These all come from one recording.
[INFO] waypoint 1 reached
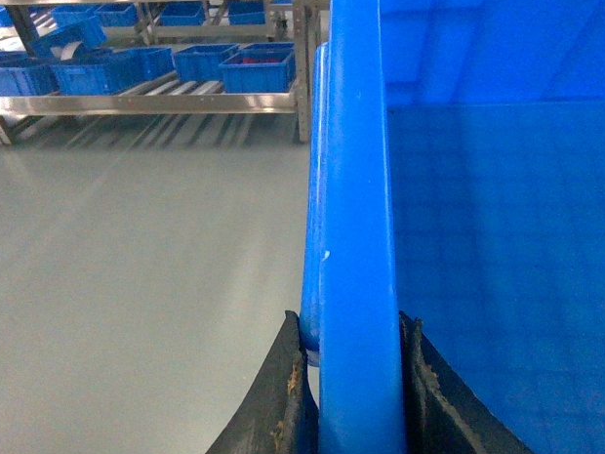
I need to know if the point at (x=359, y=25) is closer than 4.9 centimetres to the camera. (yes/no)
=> No.
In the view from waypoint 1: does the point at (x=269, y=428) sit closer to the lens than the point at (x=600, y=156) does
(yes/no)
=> Yes.
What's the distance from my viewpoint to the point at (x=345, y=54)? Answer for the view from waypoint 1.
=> About 11.2 centimetres.
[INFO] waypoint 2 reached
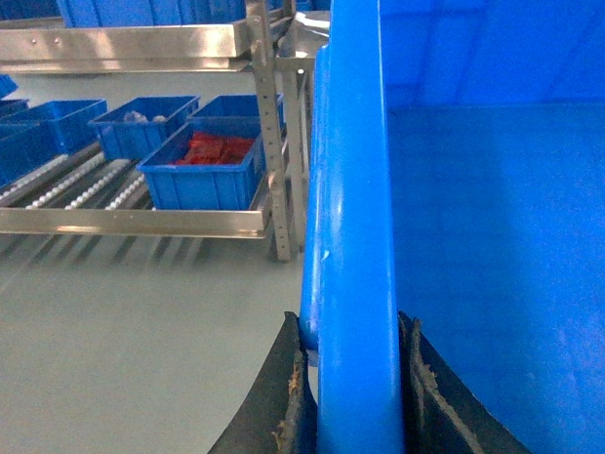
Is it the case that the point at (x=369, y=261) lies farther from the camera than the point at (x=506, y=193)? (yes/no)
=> No.
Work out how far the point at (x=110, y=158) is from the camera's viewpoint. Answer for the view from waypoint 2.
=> About 169.4 centimetres from the camera.
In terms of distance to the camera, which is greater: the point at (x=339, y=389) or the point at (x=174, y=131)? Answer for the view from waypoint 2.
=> Farther: the point at (x=174, y=131)
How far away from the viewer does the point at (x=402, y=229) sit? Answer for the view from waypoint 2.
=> I'd estimate 25.8 centimetres.
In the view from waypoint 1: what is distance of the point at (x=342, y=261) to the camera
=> Somewhere near 8.1 centimetres.
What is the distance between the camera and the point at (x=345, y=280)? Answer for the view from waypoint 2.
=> Around 8.0 centimetres.
